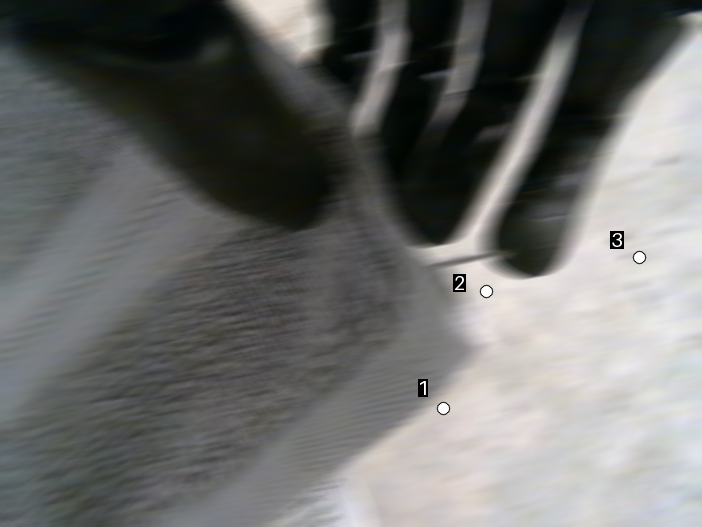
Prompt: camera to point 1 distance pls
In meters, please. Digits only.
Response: 0.570

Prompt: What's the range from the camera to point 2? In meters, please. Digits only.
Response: 0.599

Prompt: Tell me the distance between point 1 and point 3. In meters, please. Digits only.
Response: 0.300

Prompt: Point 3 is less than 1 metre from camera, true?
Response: yes

